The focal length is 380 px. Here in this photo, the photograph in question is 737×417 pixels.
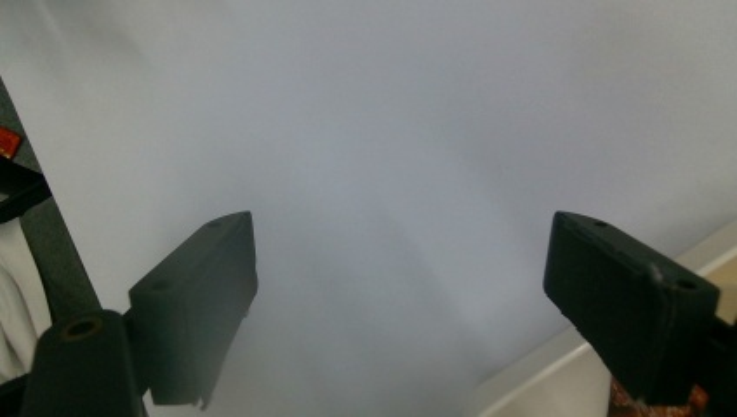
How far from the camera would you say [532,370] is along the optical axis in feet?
0.562

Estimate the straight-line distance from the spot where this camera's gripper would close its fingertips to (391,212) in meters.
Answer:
0.118

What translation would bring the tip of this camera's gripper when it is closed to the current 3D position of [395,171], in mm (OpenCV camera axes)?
(8, -29, 121)

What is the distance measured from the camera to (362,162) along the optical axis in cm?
23.6

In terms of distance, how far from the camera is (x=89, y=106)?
0.265m

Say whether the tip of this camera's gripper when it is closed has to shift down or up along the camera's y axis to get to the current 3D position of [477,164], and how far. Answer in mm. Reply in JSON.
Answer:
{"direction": "up", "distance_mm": 33}

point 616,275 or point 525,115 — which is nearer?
point 616,275

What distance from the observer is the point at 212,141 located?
25.0cm

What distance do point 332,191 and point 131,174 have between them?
0.460 ft

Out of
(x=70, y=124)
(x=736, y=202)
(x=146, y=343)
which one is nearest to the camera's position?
(x=146, y=343)

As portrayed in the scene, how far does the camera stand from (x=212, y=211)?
0.244m

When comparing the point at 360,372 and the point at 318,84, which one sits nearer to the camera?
the point at 360,372

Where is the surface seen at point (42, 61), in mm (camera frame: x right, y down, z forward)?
(-237, -107, 273)

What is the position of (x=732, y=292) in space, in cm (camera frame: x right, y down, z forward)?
(17.1, 4.0, 17.6)

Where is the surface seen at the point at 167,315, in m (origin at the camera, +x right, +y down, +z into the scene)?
(-0.034, 0.018, 0.064)

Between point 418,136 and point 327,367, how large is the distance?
0.492 ft

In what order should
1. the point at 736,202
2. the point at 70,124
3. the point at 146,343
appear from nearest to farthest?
the point at 146,343, the point at 736,202, the point at 70,124

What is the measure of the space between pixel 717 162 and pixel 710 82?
0.048m

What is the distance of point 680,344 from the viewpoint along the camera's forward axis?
2.52 inches

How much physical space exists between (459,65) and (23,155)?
125.8 centimetres

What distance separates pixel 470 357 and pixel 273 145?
0.578 feet

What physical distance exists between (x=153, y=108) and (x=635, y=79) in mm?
310

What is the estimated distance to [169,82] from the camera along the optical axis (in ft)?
0.850

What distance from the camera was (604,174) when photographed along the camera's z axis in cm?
22.1

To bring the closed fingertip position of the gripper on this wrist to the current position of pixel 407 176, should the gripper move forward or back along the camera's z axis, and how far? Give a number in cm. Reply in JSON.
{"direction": "forward", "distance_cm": 12.0}

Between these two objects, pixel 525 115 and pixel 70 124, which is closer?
pixel 525 115

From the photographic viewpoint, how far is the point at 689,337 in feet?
0.209
